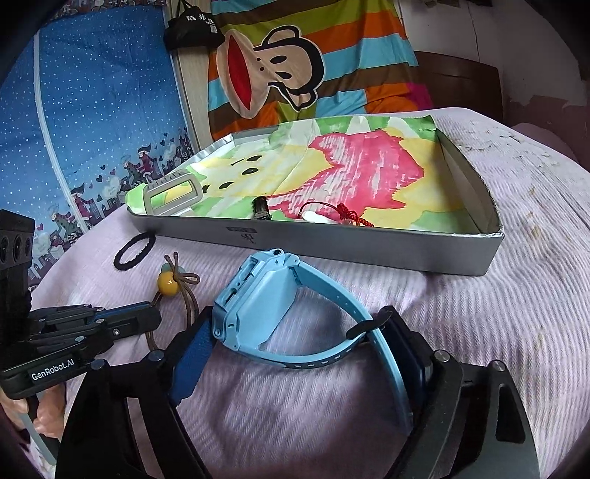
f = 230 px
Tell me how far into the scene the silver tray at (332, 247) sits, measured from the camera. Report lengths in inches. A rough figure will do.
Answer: 5 in
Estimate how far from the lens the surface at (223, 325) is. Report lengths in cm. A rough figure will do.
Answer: 9 cm
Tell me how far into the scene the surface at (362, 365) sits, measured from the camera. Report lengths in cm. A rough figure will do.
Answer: 9 cm
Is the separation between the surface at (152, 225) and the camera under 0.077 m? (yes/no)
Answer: no
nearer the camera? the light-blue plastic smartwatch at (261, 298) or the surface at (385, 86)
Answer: the light-blue plastic smartwatch at (261, 298)
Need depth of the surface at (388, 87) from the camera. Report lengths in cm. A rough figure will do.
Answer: 94 cm
